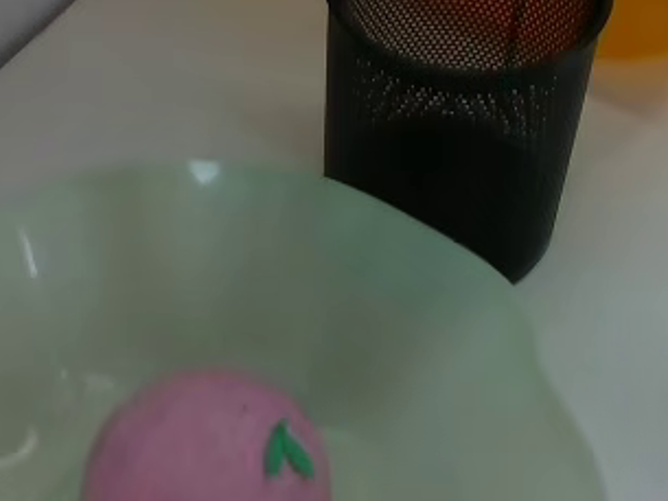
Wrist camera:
camera to the spot at x=334, y=44 distance pls
Give it in centimetres. Number only.
Answer: 38.2
Is the spot at x=220, y=357 more remote from the camera than the spot at x=86, y=5?
Answer: Nope
What's the camera's distance to the spot at x=454, y=14 in centimetres? Number only.
Answer: 43.4
Distance of the spot at x=471, y=263 from the lens in centimetres? Number only.
Answer: 37.9
